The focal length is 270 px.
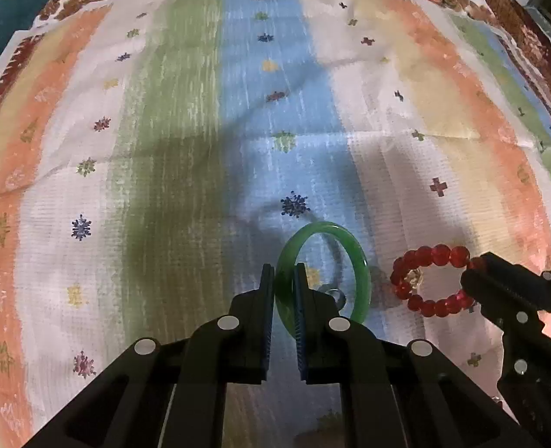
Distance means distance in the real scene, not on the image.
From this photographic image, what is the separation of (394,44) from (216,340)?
1.384 feet

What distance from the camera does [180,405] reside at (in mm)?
49

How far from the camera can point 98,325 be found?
16.4 cm

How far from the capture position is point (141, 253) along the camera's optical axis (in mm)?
188

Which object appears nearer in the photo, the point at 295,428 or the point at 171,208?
the point at 295,428

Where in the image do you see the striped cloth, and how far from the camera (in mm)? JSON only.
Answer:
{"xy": [174, 117], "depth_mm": 231}

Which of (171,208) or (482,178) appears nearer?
(171,208)

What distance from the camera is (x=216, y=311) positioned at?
0.180 meters

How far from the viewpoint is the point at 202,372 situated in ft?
0.196

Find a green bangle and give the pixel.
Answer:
(358,269)

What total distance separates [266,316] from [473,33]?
2.379 ft

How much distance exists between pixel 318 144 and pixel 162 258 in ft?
0.535

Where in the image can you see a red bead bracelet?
(426,282)

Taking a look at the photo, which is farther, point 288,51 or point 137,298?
point 288,51

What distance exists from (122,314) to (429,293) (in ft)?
0.798

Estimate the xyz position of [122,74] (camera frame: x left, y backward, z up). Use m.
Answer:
(0.187, -0.246, 0.176)

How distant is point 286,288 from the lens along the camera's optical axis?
12.3cm

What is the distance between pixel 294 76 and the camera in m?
0.257

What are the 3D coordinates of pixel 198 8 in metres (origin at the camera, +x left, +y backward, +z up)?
(0.123, -0.300, 0.330)

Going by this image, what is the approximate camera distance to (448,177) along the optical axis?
8.96 inches
